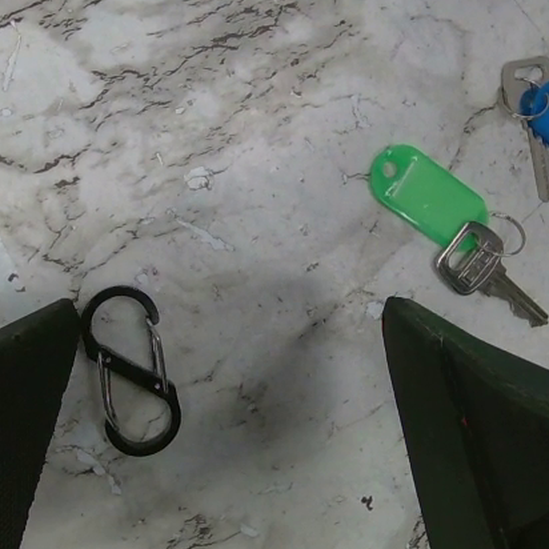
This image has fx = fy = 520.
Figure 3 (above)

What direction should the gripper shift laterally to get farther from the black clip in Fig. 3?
right
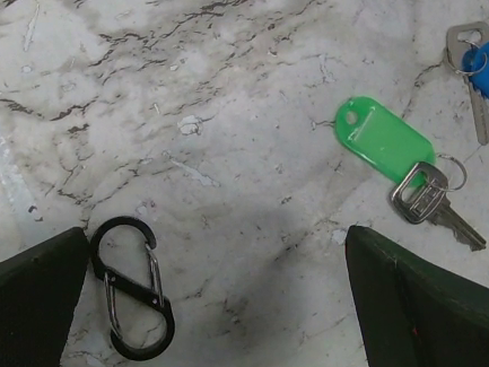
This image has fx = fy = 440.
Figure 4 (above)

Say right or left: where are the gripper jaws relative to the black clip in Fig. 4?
right
